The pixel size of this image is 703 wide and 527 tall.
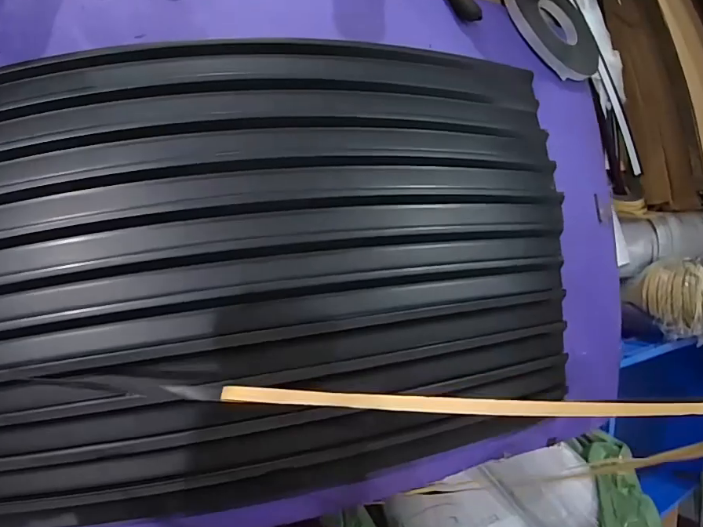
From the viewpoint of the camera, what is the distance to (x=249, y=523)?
0.43 metres

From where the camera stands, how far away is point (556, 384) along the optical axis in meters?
0.57

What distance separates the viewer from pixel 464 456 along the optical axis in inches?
20.55

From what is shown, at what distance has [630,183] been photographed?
142.3 cm

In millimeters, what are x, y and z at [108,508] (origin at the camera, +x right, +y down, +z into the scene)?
(-211, 215, 348)

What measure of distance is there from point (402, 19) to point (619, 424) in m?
1.13

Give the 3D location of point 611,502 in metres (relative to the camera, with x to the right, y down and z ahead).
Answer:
(0.620, 0.478, 0.876)

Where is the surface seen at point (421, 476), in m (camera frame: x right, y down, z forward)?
(0.087, 0.234, 0.507)

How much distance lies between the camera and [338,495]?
0.47 m

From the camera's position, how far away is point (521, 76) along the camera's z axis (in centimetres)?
56.5

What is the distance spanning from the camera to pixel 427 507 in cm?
105.1

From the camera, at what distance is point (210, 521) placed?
40.7 centimetres

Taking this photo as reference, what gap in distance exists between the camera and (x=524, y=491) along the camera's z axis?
1.07 meters
